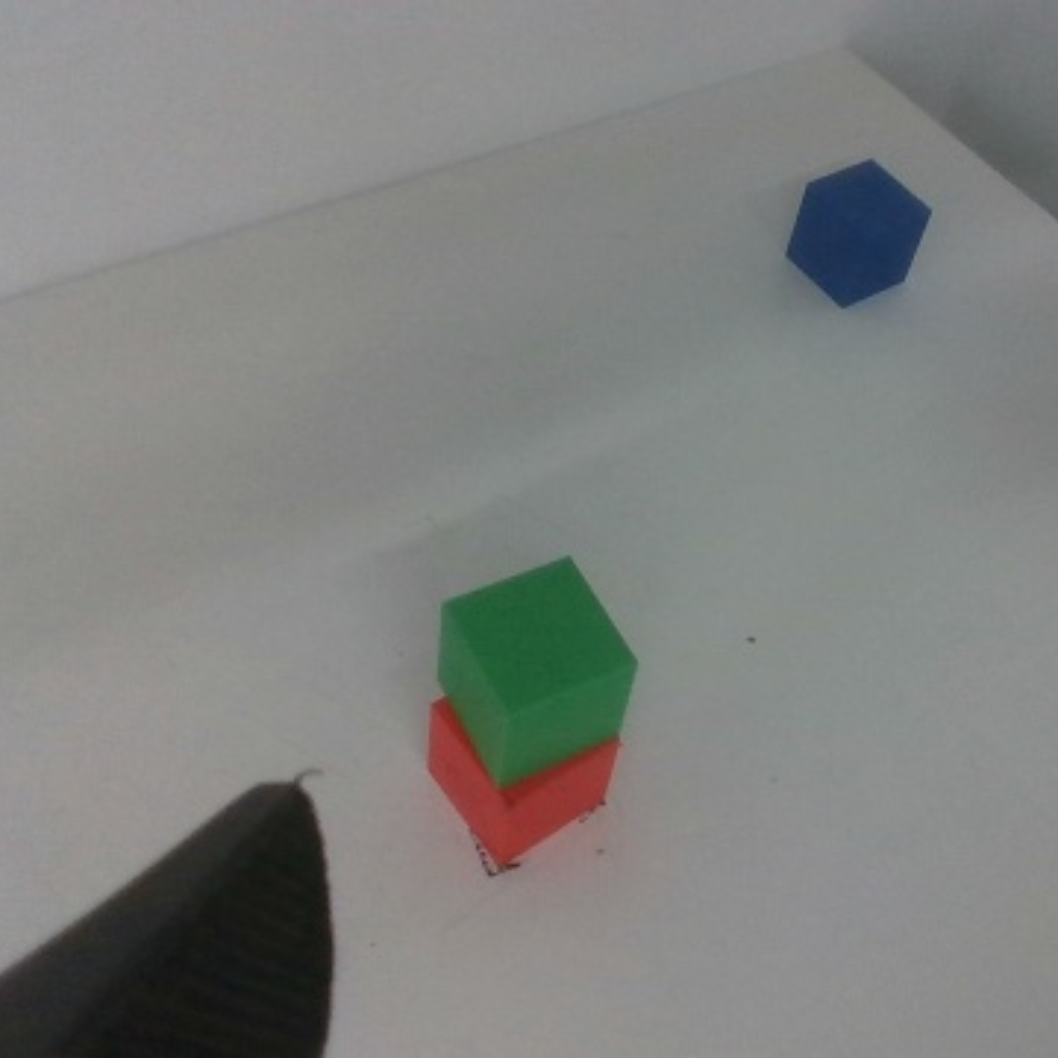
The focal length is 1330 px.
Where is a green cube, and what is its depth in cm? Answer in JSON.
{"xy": [533, 650], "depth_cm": 42.7}
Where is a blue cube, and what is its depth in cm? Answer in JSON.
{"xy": [859, 210], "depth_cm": 70.1}
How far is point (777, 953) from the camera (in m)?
0.498
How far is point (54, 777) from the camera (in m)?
0.499
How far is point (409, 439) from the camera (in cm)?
62.2
